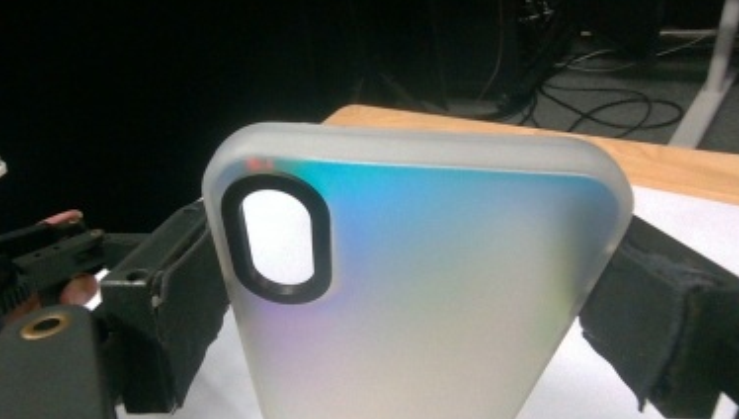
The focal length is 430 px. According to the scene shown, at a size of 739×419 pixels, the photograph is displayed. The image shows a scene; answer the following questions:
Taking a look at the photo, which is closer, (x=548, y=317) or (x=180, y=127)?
(x=548, y=317)

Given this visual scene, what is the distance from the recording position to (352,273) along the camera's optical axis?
0.252 ft

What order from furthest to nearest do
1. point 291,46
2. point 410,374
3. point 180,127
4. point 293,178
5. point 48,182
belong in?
point 291,46 → point 180,127 → point 48,182 → point 410,374 → point 293,178

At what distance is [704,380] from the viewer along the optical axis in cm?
7.0

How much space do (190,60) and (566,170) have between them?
1.22 metres

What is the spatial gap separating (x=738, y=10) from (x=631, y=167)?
1.28 meters

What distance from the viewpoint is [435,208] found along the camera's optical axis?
2.72 inches

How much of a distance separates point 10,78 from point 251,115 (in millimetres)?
616

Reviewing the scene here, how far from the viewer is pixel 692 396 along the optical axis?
71 mm

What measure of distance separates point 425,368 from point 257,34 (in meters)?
1.35

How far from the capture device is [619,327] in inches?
3.13

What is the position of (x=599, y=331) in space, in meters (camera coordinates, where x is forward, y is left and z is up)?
(0.085, -0.044, -0.023)

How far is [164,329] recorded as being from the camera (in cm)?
6.8

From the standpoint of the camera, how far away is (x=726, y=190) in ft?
1.23

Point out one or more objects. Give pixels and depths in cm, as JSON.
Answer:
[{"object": "frosted translucent phone case", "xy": [429, 289], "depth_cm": 7.9}]

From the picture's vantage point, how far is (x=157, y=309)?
66 mm

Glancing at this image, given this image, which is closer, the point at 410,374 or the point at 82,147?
the point at 410,374

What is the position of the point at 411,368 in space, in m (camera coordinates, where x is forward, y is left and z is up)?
(0.092, -0.009, -0.034)
